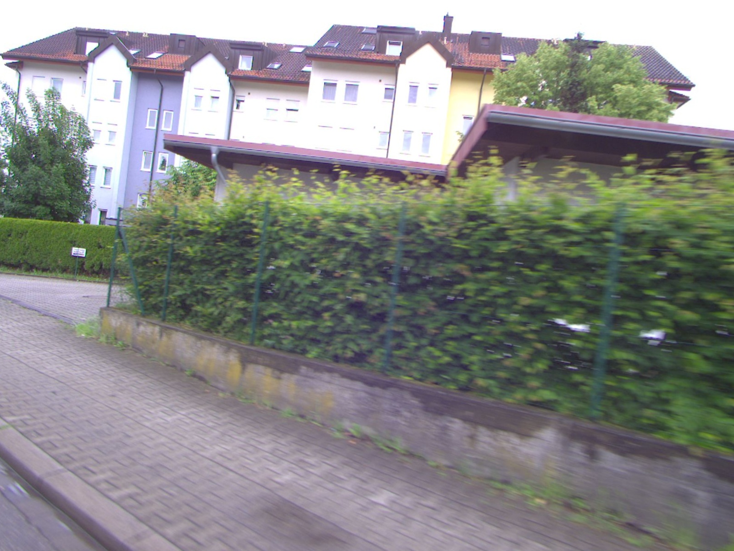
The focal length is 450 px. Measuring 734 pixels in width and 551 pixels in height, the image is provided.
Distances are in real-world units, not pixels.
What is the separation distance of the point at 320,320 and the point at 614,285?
3.07 m

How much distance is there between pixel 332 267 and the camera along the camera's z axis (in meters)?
4.79

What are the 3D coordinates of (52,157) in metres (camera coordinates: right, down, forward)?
(-16.73, -6.02, 24.21)

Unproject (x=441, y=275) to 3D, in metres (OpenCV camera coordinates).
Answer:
(0.69, 0.00, 4.17)

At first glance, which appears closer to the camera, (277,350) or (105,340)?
(277,350)

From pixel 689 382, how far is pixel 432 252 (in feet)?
7.31

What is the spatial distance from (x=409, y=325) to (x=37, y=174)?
86.1 ft

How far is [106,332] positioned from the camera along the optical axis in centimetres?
694

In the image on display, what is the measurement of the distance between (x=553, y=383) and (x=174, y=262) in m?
5.60

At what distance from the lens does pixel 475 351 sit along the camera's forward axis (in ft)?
13.3

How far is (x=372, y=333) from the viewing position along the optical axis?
472cm

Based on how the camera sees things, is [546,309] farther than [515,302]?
No

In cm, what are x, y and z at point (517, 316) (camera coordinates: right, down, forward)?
(131, 34, 394)

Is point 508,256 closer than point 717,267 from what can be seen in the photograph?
No

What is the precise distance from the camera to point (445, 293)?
14.1ft

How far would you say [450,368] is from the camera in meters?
4.13

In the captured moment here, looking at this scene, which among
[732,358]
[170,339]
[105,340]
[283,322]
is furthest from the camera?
[105,340]

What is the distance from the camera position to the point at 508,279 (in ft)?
12.8

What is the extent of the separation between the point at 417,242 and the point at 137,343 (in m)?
4.42

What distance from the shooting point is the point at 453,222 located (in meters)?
4.34

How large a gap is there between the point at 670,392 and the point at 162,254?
21.2 feet

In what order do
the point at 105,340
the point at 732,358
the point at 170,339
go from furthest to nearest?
1. the point at 105,340
2. the point at 170,339
3. the point at 732,358

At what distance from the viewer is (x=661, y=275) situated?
3.62 metres
